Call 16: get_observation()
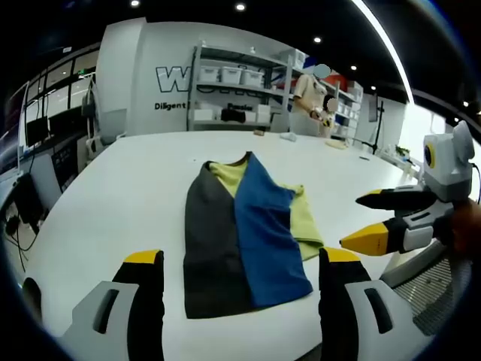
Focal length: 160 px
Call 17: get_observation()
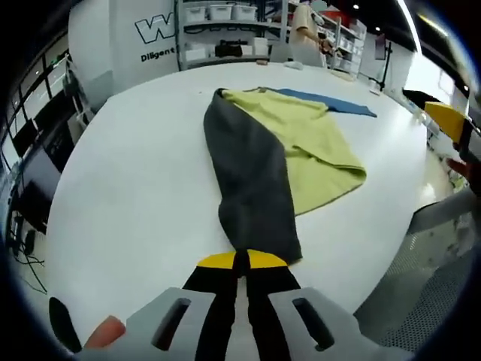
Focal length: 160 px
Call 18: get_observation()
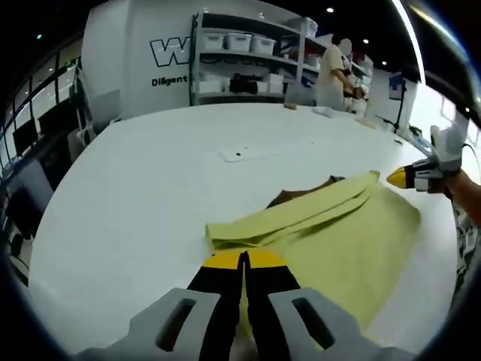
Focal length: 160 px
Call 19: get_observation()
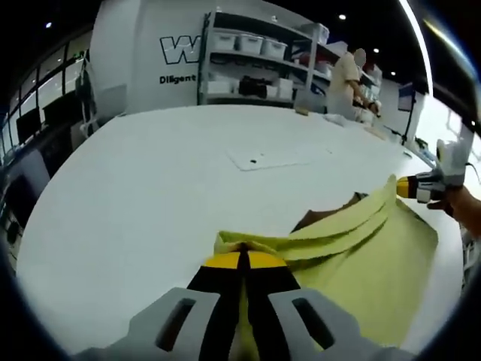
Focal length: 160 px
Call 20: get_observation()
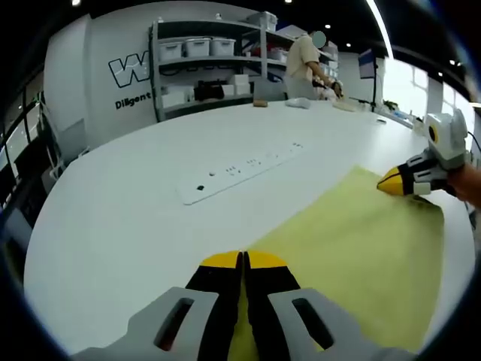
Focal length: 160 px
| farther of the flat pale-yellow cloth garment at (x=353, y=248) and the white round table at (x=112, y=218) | the white round table |
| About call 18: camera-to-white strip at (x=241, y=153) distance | 32.7 centimetres |
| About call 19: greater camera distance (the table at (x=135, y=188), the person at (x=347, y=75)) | the person |
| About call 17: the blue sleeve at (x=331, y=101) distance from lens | 42.9 centimetres |
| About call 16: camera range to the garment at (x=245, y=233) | 25.1 centimetres |
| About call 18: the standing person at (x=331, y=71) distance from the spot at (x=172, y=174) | 158.3 centimetres |
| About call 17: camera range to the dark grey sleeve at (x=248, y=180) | 18.9 centimetres |
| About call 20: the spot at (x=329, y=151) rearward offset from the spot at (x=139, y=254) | 18.3 centimetres |
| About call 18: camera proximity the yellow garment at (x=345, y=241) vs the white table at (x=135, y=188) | the yellow garment |
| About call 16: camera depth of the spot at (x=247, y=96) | 267.0 centimetres |
